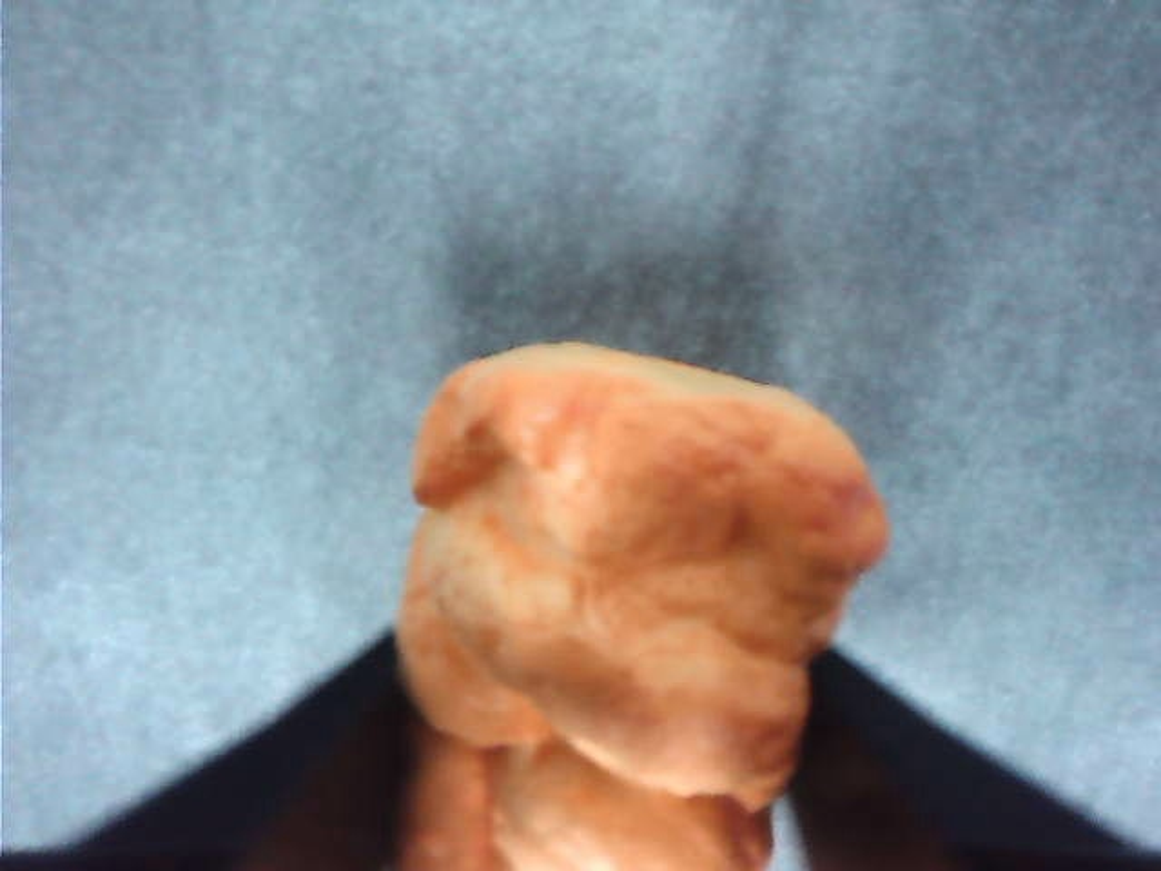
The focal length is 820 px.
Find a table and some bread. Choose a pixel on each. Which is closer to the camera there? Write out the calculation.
Table: at (182, 363), depth ≈ 13.5 cm
Bread: at (626, 581), depth ≈ 7.6 cm
Depths: 7.6 < 13.5
Closer to the camera: bread
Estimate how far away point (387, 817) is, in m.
0.096
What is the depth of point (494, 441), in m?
0.081
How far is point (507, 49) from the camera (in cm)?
11.5
